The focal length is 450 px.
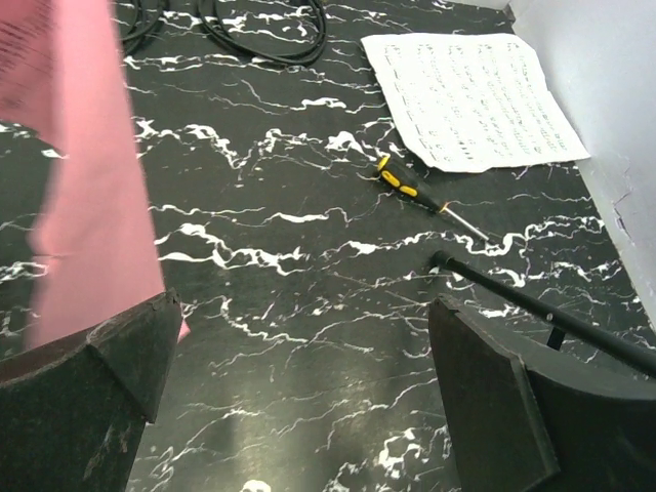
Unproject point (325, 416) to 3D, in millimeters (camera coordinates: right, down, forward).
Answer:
(-2, 140, 362)

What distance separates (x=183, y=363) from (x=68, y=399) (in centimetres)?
27.4

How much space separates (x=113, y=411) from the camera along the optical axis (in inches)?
3.97

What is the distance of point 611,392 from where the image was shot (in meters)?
0.065

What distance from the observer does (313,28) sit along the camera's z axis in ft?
1.786

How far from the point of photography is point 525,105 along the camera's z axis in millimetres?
621

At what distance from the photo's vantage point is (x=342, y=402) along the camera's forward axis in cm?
37.2

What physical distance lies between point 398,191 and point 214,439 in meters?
0.302

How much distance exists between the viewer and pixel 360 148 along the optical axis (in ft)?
1.613

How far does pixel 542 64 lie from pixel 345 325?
546mm

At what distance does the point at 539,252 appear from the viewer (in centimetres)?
52.0

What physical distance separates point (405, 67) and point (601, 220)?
32.5 cm

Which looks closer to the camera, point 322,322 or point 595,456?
point 595,456

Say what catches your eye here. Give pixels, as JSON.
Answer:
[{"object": "pink sheet", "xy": [85, 154]}, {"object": "black cable", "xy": [239, 25]}]

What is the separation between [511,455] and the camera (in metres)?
0.085

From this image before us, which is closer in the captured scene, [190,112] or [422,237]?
[190,112]

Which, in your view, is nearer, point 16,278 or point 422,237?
point 16,278

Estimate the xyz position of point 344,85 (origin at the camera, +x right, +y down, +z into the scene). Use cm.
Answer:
(2.0, -18.8, 52.3)
